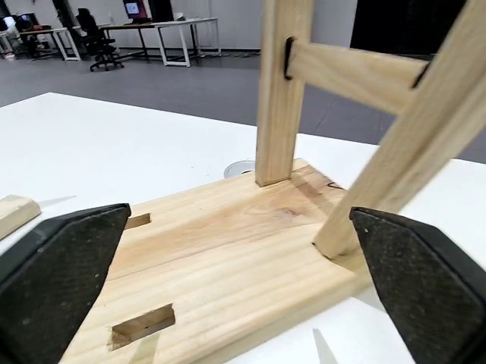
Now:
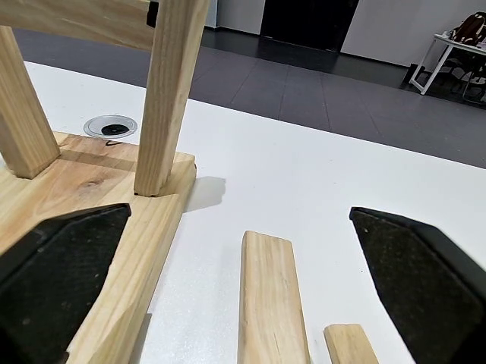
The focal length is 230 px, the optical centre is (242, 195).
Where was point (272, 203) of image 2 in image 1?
hidden
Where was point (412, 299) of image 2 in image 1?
on the gripper
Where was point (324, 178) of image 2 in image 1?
out of view
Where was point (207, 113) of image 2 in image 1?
[339, 152]
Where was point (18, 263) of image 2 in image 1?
on the gripper
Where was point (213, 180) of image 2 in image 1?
hidden
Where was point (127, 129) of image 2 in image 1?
hidden
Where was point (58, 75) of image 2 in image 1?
[193, 122]
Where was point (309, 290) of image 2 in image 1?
out of view
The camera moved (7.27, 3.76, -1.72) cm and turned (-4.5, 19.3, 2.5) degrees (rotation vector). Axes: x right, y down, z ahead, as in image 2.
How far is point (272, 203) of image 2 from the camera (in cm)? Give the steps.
In image 1: hidden, so can't triangulate
Depth by eye ~ 23.3 cm
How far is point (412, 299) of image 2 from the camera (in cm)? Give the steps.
In image 1: it moves with the camera, so can't triangulate
Depth by eye ~ 6.3 cm
